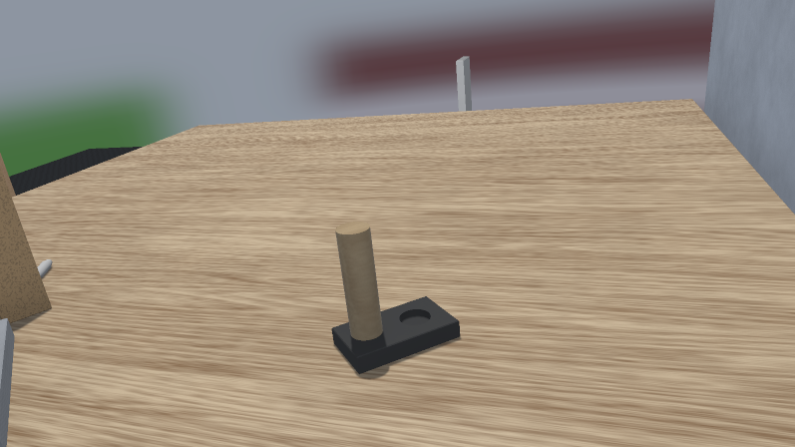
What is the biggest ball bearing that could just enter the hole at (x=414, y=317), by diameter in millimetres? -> 19 millimeters
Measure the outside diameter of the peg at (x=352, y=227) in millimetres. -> 19 millimeters
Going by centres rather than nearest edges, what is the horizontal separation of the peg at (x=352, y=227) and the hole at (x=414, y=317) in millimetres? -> 30 millimeters
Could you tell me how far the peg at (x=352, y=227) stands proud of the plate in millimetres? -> 64 millimeters
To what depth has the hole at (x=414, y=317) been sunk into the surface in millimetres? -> 5 millimeters
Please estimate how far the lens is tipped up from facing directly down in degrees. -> 69 degrees
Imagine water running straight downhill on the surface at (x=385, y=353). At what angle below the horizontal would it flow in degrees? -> 89 degrees
